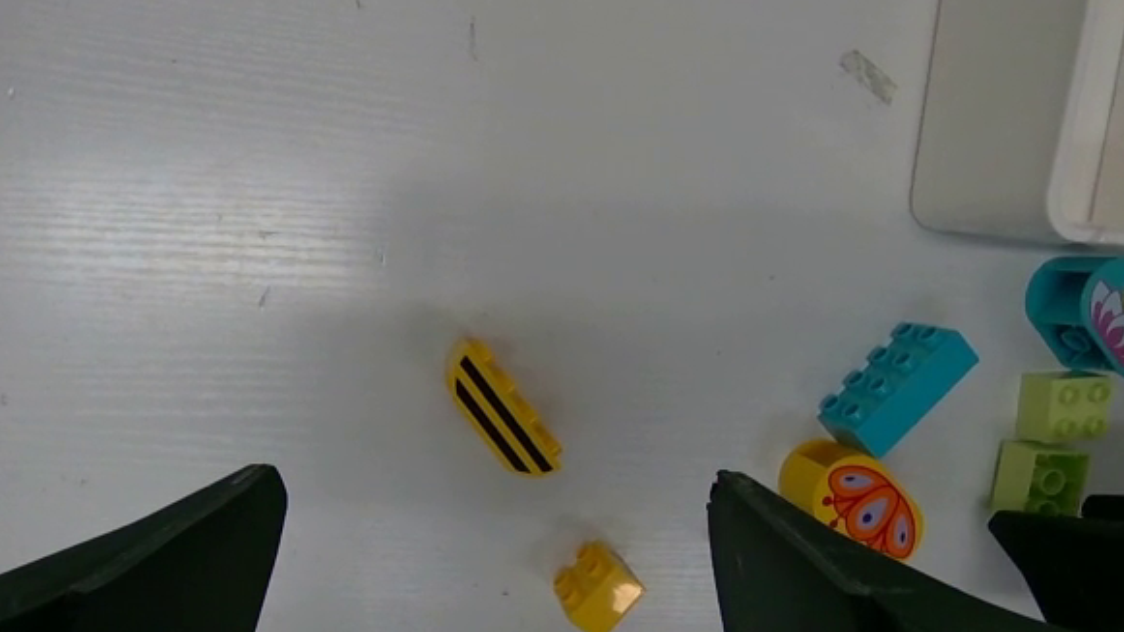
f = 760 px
**Question:** If the aim is to nudge the small yellow lego at x=598, y=588 so it ends up nearer the green brick at x=1063, y=404, should the gripper contact the small yellow lego at x=598, y=588 on its left or right side from the camera's perspective?
[a] left [b] right
**Answer:** [a] left

**Question:** From the camera's viewpoint, on which side of the green brick at x=1063, y=404 is the small yellow lego at x=598, y=588 not located: right or left?
[a] left [b] right
**Answer:** [b] right

